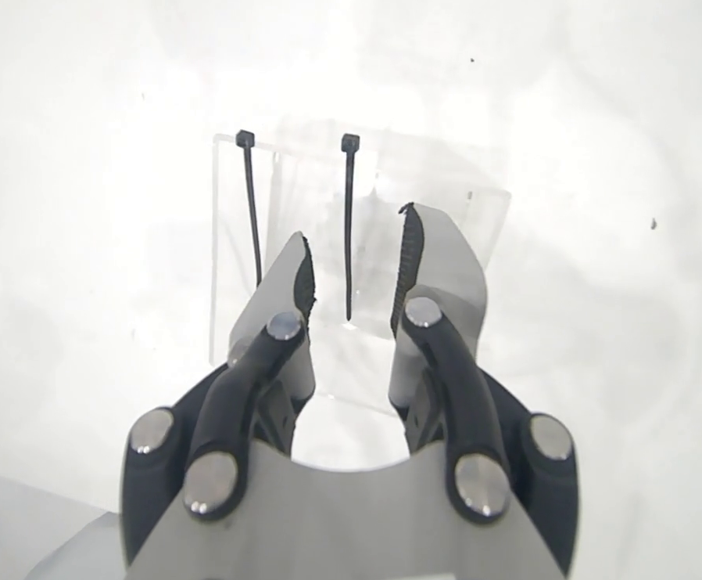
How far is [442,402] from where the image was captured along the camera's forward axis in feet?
0.23

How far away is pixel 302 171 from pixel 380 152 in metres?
0.03

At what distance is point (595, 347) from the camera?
15.9cm

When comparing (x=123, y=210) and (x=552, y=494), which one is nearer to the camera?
(x=552, y=494)

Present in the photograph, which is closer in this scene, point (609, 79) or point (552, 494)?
point (552, 494)

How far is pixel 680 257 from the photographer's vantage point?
13.3 cm

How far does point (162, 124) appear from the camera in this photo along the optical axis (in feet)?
0.48

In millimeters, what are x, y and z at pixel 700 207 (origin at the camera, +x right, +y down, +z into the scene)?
(128, -31, 123)

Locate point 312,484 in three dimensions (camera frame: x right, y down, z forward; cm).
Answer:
(-0.7, 3.4, 6.9)

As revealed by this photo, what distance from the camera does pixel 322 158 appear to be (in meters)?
0.14

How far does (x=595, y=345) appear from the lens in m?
0.16

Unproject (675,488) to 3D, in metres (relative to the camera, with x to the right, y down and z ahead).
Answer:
(0.162, 0.096, 0.187)

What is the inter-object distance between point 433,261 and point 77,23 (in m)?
0.18

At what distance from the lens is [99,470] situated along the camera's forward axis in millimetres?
282

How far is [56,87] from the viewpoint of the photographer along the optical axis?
14.9 centimetres

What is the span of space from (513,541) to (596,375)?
12.9 centimetres

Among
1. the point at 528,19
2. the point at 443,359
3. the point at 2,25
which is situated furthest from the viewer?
the point at 2,25

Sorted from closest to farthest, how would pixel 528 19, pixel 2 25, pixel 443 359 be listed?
pixel 443 359, pixel 528 19, pixel 2 25

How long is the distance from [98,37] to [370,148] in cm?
12.4

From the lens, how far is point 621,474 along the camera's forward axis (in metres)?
0.19

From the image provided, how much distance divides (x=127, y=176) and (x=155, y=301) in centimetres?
6.8

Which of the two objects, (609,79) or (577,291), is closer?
(609,79)

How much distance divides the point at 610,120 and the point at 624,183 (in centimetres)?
2.4
